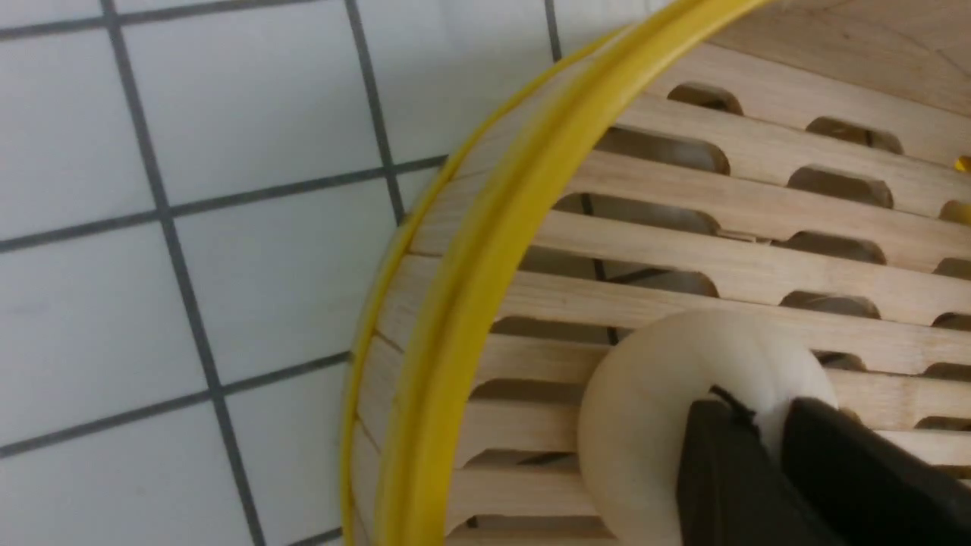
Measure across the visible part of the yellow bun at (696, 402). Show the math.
True span ≈ 4.3 cm
Edge pixels: (591, 494), (782, 328)
Apparent span = √((782 - 591)² + (494 - 328)²) = 253 px
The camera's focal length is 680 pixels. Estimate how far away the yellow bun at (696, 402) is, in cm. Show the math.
Distance = focal length · true span / apparent span = 680 · 4.3 / 253 = 11.6 cm
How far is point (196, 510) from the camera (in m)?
0.15
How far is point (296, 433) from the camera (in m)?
0.16
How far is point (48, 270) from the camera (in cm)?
13.9
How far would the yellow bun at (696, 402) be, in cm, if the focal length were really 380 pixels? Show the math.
Distance = focal length · true span / apparent span = 380 · 4.3 / 253 = 6.5 cm
